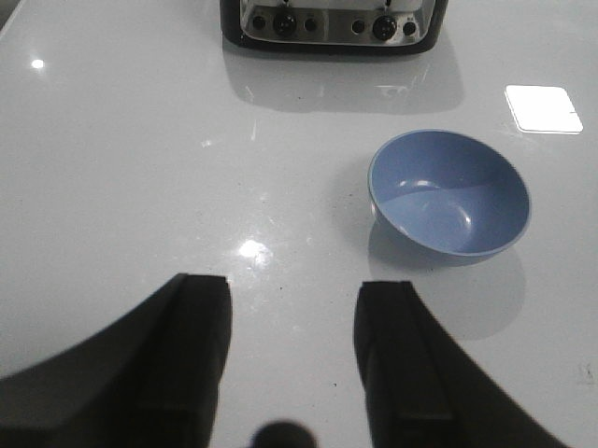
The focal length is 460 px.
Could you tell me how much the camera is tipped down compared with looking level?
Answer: 56 degrees.
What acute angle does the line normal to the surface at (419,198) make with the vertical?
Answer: 13 degrees.
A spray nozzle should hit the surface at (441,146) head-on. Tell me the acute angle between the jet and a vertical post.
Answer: 64 degrees.
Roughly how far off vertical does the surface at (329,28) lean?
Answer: 21 degrees.
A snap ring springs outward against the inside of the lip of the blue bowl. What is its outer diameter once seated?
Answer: 0.128 metres.
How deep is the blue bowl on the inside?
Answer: 0.055 metres.
